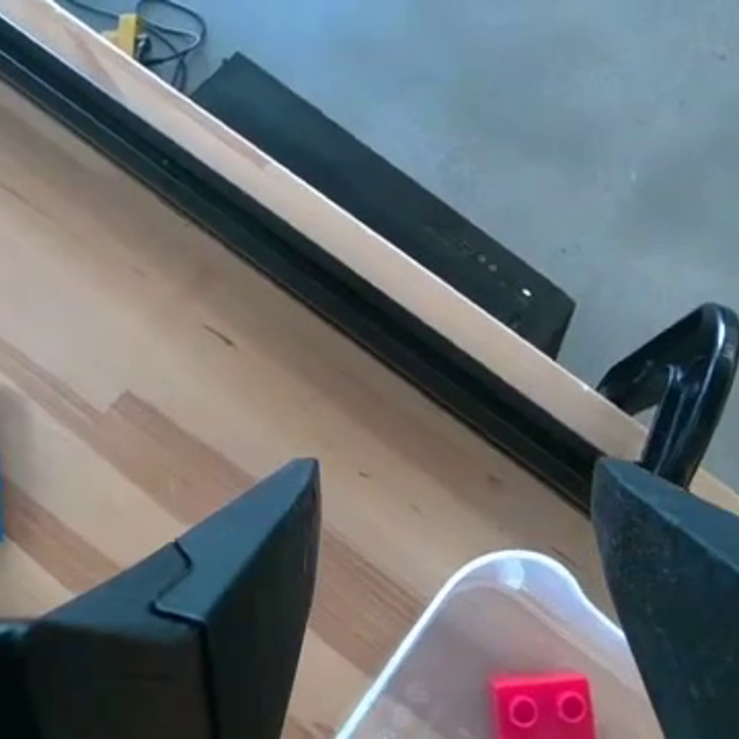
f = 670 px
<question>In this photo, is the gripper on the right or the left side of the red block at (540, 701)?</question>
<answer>left</answer>
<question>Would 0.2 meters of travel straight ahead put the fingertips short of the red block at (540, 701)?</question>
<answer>no</answer>
